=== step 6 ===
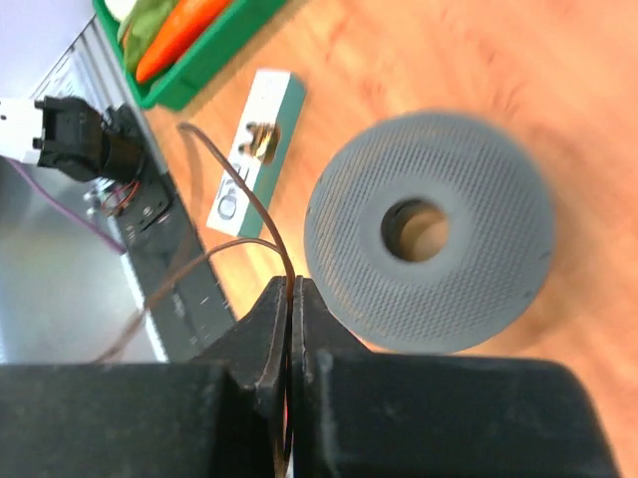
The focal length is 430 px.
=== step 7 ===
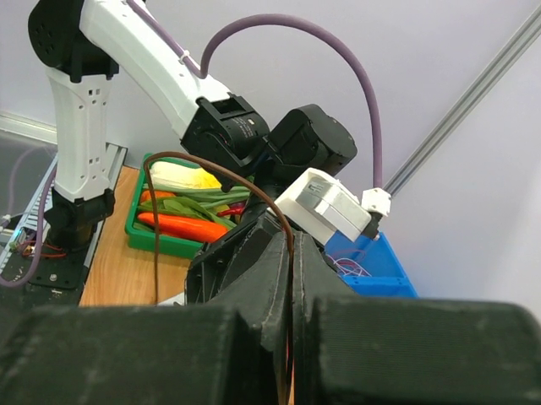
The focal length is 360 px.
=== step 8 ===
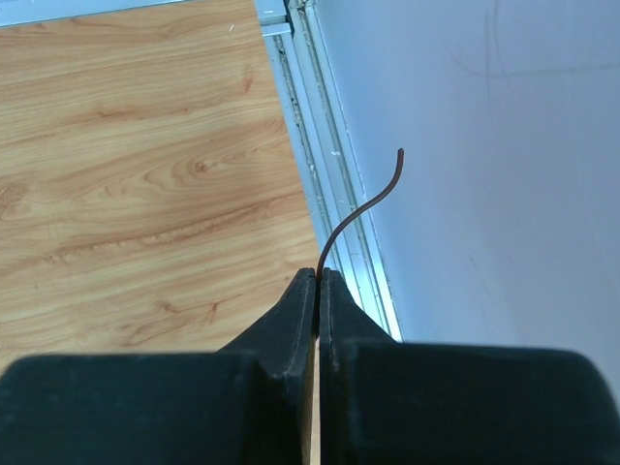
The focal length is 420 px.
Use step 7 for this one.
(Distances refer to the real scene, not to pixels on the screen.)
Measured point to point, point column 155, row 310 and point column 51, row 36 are 0.50 m apart.
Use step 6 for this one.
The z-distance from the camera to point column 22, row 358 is 0.67 m.
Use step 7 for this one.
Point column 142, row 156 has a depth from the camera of 0.93 m.
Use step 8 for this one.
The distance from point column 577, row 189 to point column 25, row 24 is 0.43 m.
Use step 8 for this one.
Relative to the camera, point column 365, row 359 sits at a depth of 0.03 m.
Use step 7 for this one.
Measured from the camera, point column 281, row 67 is 0.80 m away.
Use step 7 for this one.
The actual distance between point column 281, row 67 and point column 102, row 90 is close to 0.42 m.
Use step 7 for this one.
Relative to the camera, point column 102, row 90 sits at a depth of 0.49 m.
